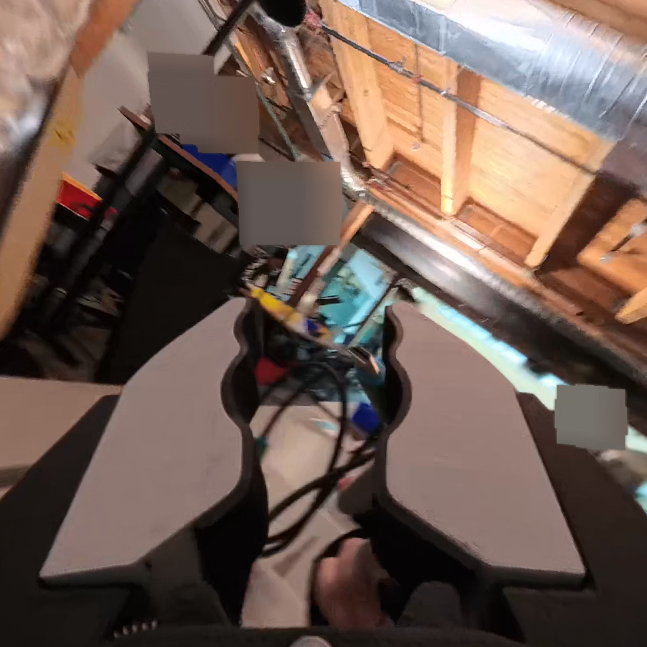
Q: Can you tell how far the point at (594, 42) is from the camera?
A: 2.20m.
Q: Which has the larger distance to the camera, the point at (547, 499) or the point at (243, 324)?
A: The point at (243, 324).
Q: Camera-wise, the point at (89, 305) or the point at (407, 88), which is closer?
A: The point at (89, 305).
